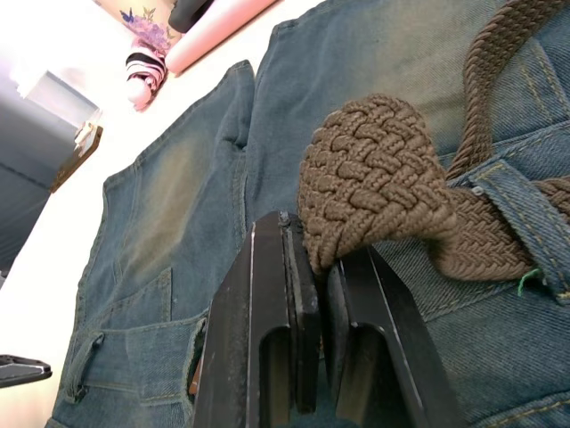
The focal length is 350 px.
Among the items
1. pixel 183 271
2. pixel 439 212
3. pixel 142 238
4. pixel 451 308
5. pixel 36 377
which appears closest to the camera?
pixel 439 212

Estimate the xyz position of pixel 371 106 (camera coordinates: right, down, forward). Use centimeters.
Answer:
(2.1, -2.4, 8.1)

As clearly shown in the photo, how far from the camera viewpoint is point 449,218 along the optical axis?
65mm

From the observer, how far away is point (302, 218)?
77mm

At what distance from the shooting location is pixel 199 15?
1.716 ft

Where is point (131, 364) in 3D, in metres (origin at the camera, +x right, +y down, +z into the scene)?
(-0.107, 0.109, 0.241)

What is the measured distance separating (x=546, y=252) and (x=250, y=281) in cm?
9.6

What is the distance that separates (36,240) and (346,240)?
0.743 metres

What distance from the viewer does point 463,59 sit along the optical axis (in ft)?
0.614

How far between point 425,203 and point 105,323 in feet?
1.064

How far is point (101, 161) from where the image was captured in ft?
1.994

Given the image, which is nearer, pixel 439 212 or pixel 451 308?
pixel 439 212

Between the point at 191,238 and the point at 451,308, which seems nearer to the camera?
the point at 451,308

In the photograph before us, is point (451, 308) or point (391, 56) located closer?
point (451, 308)

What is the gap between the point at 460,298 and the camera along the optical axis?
5.06 inches

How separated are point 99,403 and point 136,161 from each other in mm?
299

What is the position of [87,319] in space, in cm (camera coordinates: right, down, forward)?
(-19.4, 11.0, 33.9)

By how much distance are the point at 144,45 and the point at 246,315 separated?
666 millimetres

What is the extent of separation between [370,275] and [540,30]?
170 millimetres

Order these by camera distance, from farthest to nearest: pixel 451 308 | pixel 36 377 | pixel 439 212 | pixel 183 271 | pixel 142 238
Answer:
pixel 142 238
pixel 183 271
pixel 36 377
pixel 451 308
pixel 439 212

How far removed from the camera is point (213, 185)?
28.7cm

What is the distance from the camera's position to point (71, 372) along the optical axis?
0.283m

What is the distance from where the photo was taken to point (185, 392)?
185 mm
